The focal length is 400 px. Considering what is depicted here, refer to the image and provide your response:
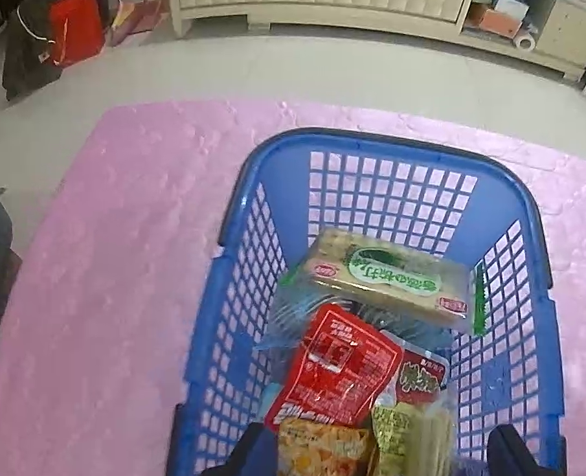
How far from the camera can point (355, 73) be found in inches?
49.49

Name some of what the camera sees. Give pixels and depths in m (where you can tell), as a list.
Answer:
- yellow snack bag [318,473]: 0.215 m
- pale stick-snack pack [425,460]: 0.197 m
- basket [528,357]: 0.175 m
- red foil pouch [337,373]: 0.229 m
- green-labelled clear-wrapped cracker pack [392,279]

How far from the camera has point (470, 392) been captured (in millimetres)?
230

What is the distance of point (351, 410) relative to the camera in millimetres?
223

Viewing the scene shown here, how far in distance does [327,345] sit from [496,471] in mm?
154

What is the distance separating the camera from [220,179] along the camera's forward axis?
40.1 centimetres

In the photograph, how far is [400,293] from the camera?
24.3 cm

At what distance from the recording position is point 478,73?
129.2 centimetres

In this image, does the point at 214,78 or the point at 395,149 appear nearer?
the point at 395,149

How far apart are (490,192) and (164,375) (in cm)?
27.4

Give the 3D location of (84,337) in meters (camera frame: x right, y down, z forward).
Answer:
(-0.190, 0.076, 0.312)

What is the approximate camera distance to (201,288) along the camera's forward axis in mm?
331

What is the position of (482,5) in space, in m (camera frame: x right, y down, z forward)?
(0.645, -0.947, 1.224)

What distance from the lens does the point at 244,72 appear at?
1.282m

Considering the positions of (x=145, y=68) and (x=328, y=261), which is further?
(x=145, y=68)

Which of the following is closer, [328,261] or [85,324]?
[328,261]

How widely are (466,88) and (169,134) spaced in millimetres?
1139

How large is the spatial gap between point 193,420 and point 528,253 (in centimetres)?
19.9
